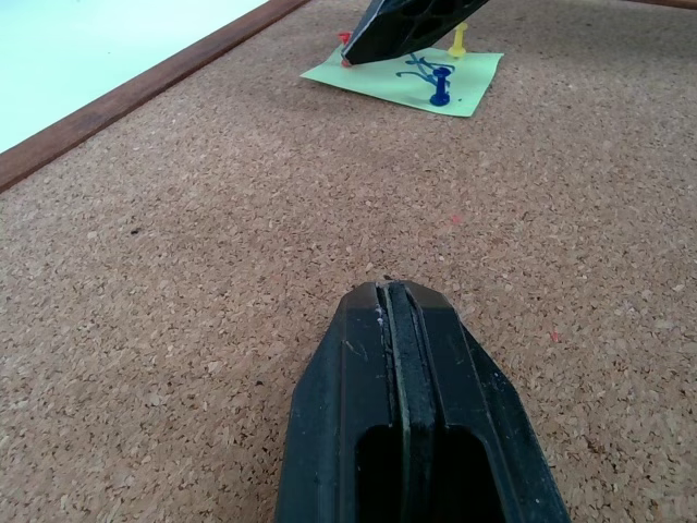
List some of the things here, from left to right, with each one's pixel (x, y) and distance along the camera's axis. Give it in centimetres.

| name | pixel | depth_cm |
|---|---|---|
| blue push pin | [440, 98] | 17.1 |
| yellow push pin | [457, 50] | 19.4 |
| green paper note | [473, 73] | 18.6 |

